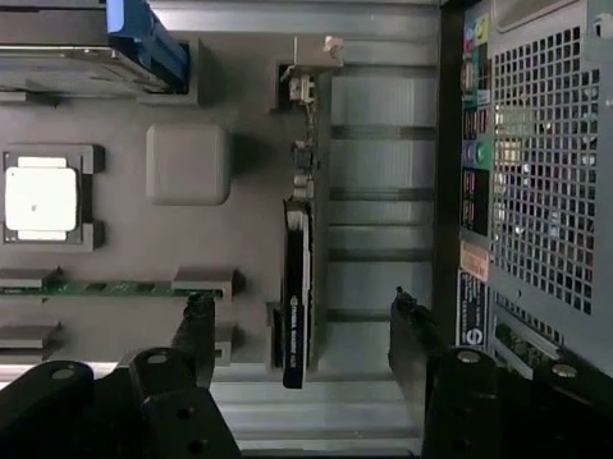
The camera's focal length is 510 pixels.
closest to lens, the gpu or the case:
the case
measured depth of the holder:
176 mm
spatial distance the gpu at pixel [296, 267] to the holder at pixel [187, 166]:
93 mm
